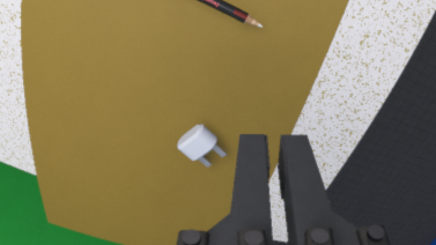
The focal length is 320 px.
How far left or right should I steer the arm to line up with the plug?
left: 5.8 cm

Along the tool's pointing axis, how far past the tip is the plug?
15.4 cm

